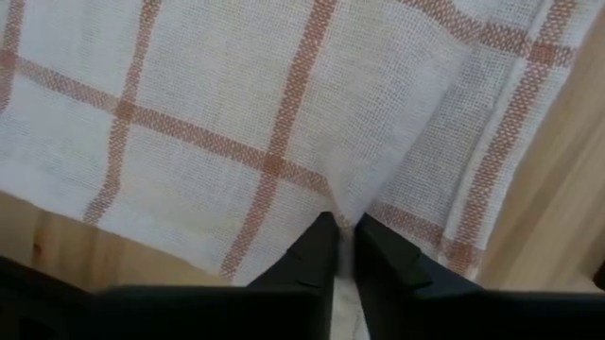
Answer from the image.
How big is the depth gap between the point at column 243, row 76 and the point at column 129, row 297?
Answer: 74 mm
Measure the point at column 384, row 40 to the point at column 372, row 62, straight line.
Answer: 7 mm
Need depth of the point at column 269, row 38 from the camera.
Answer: 105 mm
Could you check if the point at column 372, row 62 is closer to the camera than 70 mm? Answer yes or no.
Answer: no
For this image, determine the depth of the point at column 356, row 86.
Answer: 100 mm
